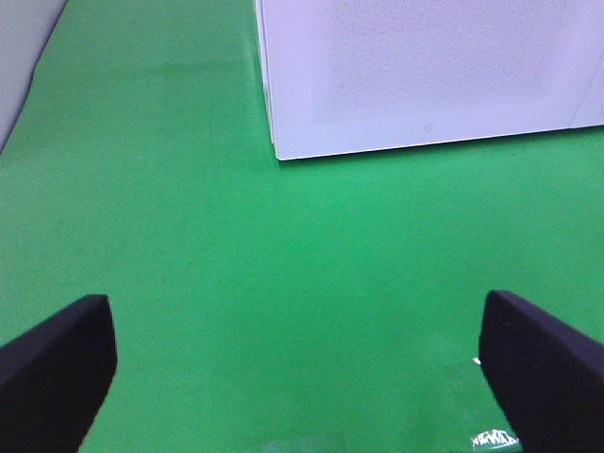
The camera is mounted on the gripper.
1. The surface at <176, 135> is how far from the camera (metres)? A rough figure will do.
Roughly 0.61 metres.
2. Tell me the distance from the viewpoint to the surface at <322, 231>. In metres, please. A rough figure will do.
It's about 0.49 metres away.
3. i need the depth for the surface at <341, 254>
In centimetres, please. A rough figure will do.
The depth is 47 centimetres.
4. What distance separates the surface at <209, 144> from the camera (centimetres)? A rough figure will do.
Depth: 60 centimetres.
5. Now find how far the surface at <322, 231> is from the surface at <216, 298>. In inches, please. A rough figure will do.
Best guess: 5 inches.
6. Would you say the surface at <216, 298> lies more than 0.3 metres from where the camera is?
Yes.
